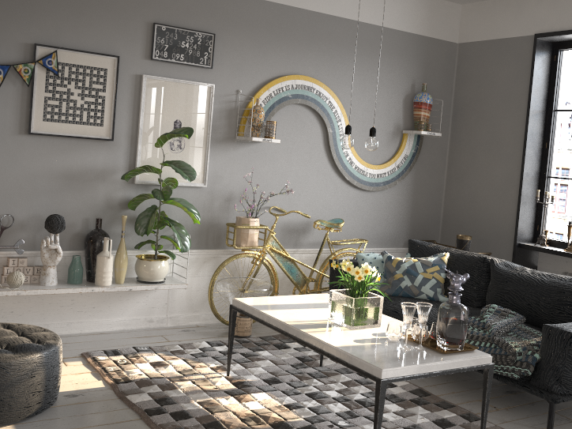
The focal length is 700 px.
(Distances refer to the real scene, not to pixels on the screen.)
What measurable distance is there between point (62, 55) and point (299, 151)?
2070 millimetres

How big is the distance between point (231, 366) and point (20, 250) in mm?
1572

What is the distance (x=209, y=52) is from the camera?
5.37m

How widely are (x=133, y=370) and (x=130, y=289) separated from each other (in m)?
0.78

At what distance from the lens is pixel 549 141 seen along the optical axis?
605 centimetres

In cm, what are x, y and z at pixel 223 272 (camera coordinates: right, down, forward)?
(-49, 45, 548)

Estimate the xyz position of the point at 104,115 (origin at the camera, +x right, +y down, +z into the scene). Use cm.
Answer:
(-129, -71, 502)

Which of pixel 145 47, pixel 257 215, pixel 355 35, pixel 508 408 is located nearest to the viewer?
pixel 508 408

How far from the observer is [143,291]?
536cm

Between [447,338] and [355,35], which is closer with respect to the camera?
[447,338]

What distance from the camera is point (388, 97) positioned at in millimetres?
6368

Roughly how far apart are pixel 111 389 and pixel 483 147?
4053 mm

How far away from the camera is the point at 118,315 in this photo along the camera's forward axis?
17.3ft

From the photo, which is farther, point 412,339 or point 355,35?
point 355,35

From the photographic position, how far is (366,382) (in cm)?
443

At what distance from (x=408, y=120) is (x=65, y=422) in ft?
13.7

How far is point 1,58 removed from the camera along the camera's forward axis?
464cm

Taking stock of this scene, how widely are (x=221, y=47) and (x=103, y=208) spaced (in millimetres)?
1538

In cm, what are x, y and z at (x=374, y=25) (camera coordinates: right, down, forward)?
(79, -170, 618)

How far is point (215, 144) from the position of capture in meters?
5.51

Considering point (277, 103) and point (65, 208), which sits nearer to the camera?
point (65, 208)

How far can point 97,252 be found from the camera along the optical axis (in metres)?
4.95

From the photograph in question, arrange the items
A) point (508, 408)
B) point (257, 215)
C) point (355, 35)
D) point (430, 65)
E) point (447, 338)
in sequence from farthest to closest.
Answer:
1. point (430, 65)
2. point (355, 35)
3. point (257, 215)
4. point (508, 408)
5. point (447, 338)
